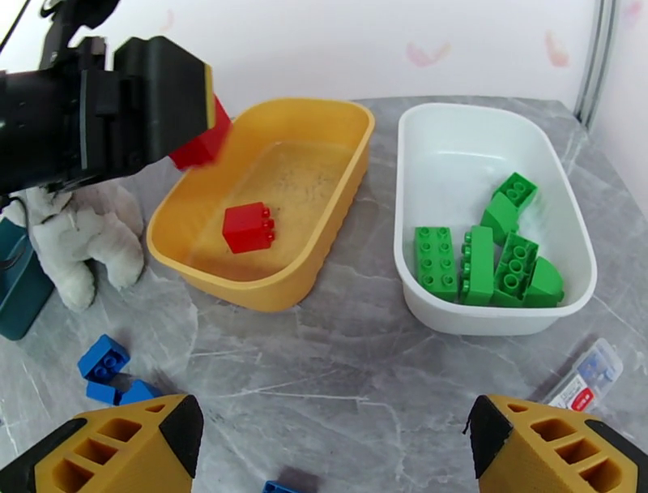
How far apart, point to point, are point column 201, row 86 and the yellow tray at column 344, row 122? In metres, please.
0.240 metres

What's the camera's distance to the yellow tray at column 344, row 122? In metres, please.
0.367 metres

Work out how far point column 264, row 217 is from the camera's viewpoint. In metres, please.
0.311 metres

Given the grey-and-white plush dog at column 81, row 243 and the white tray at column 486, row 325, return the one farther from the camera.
the grey-and-white plush dog

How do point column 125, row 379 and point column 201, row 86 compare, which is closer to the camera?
point column 201, row 86

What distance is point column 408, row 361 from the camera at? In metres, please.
0.246 metres

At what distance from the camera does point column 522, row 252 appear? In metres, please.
0.263 metres

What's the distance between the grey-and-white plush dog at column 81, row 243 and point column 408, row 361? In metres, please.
0.315 metres

